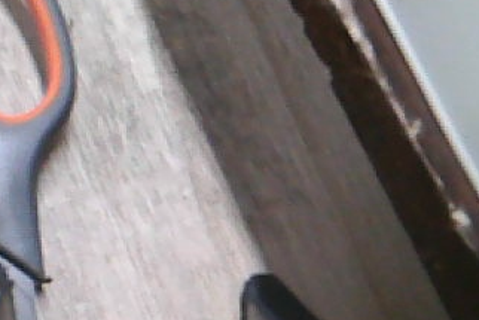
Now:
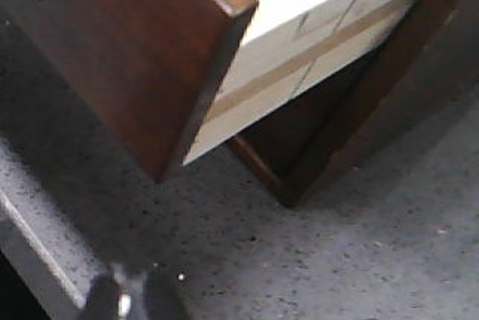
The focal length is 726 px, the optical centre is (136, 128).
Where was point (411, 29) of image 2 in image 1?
out of view
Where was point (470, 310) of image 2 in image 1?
out of view
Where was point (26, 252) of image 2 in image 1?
out of view
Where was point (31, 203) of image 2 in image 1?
out of view
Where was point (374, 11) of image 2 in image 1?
out of view
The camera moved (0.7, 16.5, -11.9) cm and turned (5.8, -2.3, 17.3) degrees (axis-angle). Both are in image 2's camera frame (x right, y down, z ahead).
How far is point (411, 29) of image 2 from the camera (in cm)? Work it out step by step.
Same point in image 1: out of view, so can't triangulate
Depth ≈ 27.2 cm
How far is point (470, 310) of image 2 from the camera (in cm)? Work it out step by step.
Same point in image 1: out of view, so can't triangulate
Depth ≈ 35.9 cm
